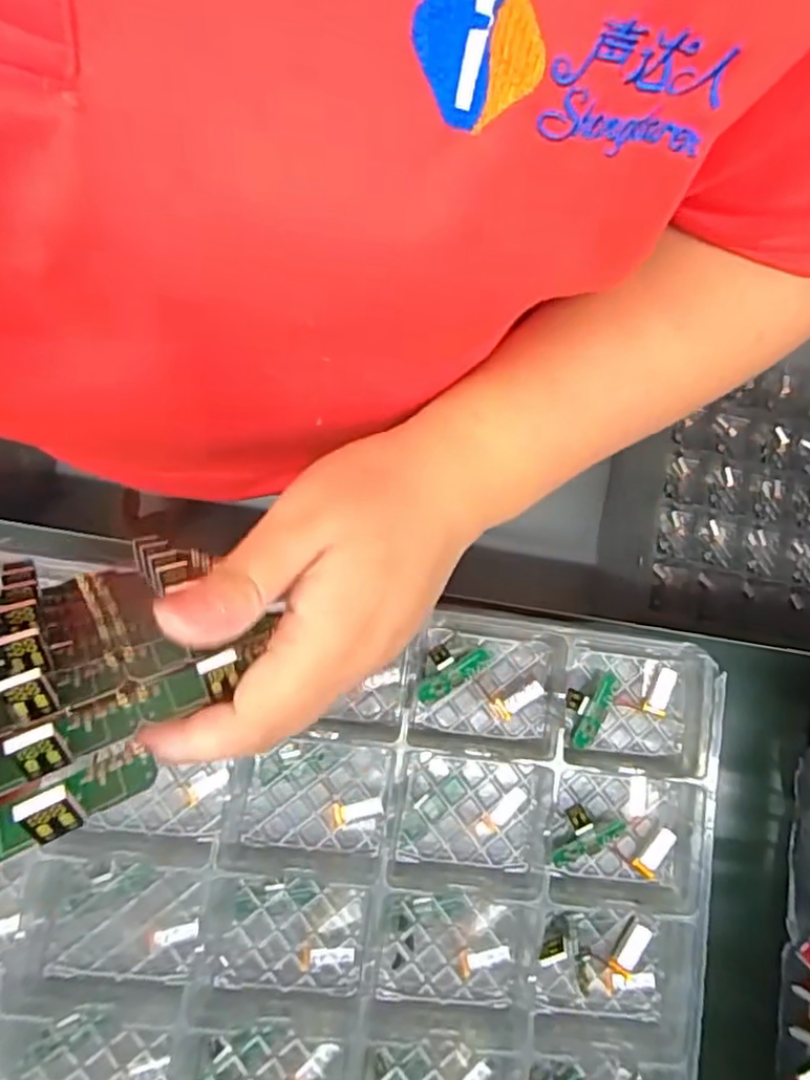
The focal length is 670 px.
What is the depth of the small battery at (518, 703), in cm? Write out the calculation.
Edge pixels: (493, 715), (540, 682)
Physical size ≈ 3.5 cm
Size in the image = √((540 - 493)² + (715 - 682)²) = 57 px
Distance = focal length · physical size / size in the image = 670 · 3.5 / 57 = 41.1 cm
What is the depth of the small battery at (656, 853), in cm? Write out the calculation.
Edge pixels: (674, 832), (638, 873)
Physical size ≈ 3.3 cm
Size in the image = √((674 - 638)² + (873 - 832)²) = 55 px
Distance = focal length · physical size / size in the image = 670 · 3.3 / 55 = 40.2 cm
